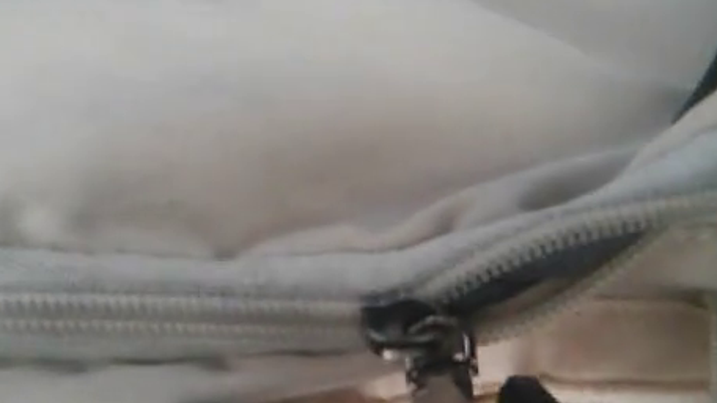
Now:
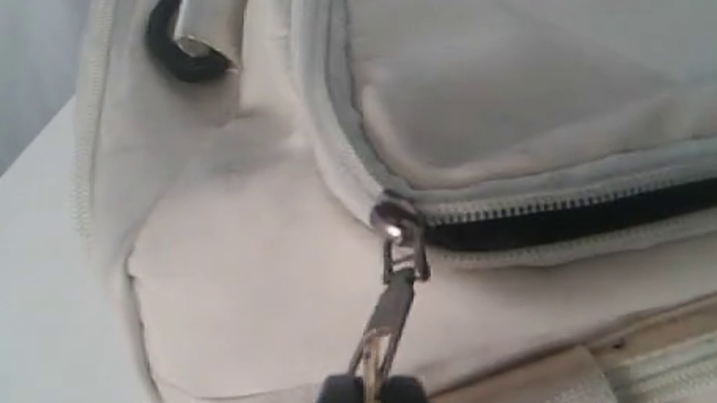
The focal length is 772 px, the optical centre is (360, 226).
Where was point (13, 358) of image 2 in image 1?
out of view
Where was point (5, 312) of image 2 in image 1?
out of view
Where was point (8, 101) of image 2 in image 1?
out of view
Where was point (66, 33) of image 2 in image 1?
out of view
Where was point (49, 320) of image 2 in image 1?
out of view
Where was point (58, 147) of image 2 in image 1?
out of view
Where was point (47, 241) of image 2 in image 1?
out of view
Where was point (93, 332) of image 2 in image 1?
out of view
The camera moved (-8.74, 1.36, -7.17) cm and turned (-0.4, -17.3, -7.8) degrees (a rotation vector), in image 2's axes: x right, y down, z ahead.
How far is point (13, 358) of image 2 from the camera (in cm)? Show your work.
Match in image 1: out of view, so can't triangulate
Depth ~ 45.7 cm
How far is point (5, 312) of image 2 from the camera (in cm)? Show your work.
Match in image 1: out of view, so can't triangulate
Depth ~ 47.7 cm
